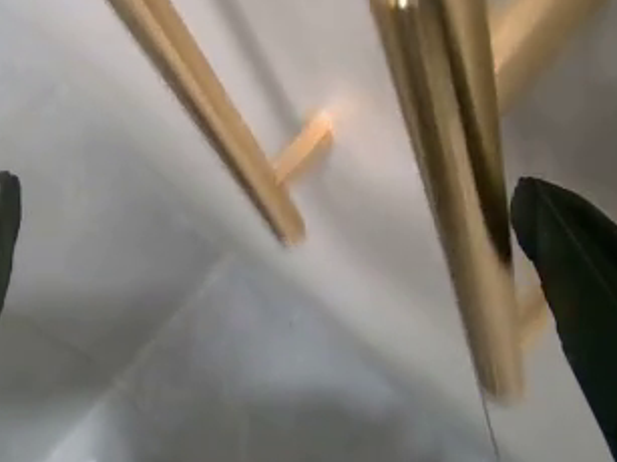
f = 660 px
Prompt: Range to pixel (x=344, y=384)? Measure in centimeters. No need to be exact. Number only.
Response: 79

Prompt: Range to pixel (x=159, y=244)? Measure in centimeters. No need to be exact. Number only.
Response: 81

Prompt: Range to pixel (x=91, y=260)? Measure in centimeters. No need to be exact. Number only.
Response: 75

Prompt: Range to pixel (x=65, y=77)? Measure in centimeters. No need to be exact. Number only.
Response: 61

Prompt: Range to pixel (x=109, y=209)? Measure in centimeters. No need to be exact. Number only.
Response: 74

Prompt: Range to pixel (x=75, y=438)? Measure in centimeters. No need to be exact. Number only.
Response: 90

